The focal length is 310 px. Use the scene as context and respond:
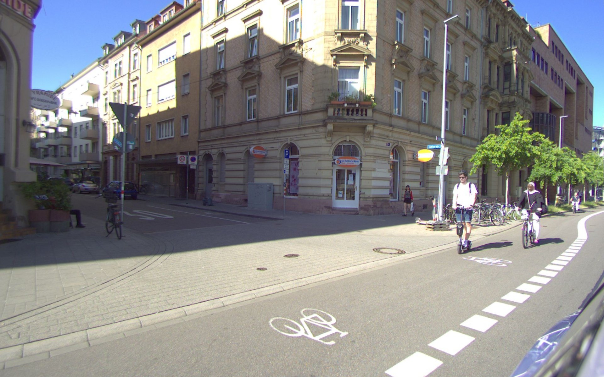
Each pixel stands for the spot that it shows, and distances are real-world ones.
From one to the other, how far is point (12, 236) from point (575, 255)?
13772 millimetres

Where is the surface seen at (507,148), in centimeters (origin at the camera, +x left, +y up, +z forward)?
(-1248, 209, 1855)

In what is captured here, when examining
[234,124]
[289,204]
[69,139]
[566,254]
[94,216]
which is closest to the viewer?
[566,254]

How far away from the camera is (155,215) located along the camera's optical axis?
47.0 feet

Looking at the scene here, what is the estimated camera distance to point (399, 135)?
17359 mm

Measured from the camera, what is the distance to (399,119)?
56.9 ft

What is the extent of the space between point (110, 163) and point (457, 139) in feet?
116

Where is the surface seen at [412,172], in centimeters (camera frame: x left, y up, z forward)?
(-673, 71, 1832)

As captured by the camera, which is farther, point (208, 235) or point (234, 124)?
point (234, 124)

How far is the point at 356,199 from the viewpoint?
1638 centimetres

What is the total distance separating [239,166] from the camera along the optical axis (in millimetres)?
20508

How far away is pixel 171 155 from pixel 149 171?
4.08m

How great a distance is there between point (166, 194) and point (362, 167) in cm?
1860

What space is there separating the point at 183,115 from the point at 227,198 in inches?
353

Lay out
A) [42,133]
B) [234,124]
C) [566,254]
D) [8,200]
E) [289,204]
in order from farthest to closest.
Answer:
[42,133] → [234,124] → [289,204] → [8,200] → [566,254]

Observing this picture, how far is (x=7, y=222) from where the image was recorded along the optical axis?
315 inches

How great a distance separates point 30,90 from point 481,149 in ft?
72.9

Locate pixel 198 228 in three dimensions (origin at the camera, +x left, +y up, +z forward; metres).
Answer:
(3.47, -1.47, 10.87)

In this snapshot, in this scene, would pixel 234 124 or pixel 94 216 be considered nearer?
pixel 94 216

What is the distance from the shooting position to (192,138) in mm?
24337

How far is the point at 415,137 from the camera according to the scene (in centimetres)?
1838

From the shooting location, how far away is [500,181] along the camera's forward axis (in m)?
26.7

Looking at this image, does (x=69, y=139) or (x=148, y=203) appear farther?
(x=69, y=139)
